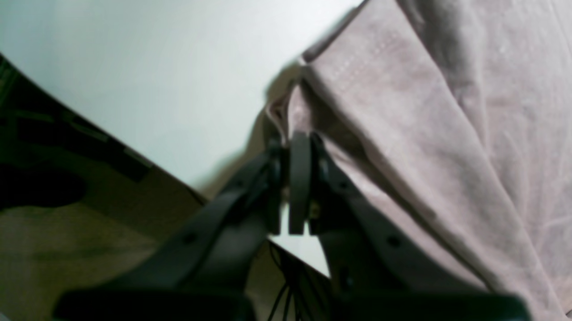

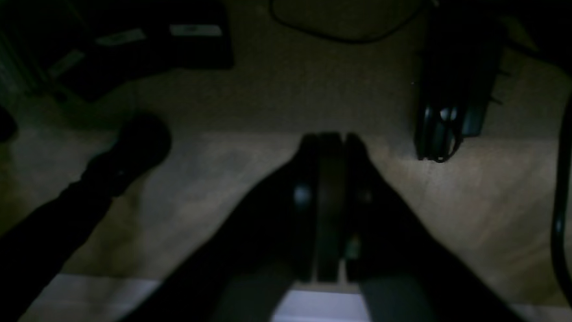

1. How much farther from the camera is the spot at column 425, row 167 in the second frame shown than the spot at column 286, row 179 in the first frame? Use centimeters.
68.5
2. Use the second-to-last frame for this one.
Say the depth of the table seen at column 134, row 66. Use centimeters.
10.5
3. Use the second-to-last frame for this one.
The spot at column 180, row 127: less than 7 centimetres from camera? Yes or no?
No.
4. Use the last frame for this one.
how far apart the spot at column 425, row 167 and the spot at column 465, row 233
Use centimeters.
26.9
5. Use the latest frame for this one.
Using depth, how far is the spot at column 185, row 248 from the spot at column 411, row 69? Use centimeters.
81.0
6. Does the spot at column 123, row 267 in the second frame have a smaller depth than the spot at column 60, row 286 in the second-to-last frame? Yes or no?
No.
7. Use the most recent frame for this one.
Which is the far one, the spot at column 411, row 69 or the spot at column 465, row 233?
spot at column 465, row 233
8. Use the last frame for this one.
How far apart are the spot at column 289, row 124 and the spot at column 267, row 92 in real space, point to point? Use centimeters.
8.6
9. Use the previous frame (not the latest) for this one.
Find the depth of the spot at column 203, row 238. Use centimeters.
6.4
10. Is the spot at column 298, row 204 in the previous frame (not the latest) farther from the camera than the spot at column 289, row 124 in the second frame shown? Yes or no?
No.
